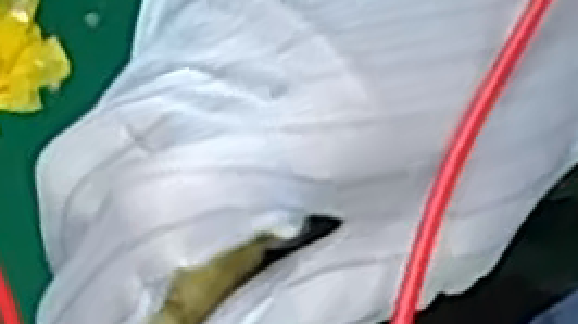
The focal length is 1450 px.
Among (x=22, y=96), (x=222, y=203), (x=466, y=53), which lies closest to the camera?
(x=222, y=203)

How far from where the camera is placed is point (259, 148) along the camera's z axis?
266mm

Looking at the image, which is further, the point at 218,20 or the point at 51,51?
the point at 51,51

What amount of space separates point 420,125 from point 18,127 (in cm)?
18.2

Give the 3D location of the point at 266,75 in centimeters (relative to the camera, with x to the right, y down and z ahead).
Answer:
(-0.4, -1.6, 27.6)

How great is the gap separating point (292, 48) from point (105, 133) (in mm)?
39

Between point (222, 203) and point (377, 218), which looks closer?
point (222, 203)

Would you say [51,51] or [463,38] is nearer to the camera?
[463,38]

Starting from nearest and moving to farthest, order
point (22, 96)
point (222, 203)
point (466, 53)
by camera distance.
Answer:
1. point (222, 203)
2. point (466, 53)
3. point (22, 96)

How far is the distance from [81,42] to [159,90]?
0.562 ft

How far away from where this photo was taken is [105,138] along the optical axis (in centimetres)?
27.7

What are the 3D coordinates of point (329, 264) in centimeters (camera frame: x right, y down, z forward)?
(0.8, 2.0, 29.1)

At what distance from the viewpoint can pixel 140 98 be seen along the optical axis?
0.281 meters

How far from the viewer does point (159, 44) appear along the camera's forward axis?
11.74 inches

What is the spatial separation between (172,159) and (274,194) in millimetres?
20

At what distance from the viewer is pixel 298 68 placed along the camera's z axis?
0.904 feet

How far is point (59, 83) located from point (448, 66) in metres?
0.181

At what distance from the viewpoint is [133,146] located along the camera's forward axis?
10.74 inches

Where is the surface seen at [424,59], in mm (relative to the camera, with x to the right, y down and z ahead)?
(26, -20, 284)

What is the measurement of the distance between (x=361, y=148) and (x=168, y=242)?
0.134ft

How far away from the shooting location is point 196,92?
0.277m

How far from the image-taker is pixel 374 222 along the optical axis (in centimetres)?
28.9

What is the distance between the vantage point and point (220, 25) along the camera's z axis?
288 mm
